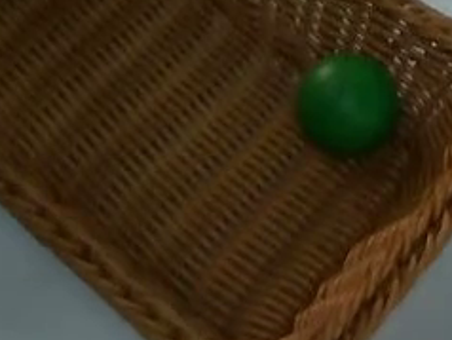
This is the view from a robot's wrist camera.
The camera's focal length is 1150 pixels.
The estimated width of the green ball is 4cm.
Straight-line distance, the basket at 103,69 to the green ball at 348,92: 12cm.
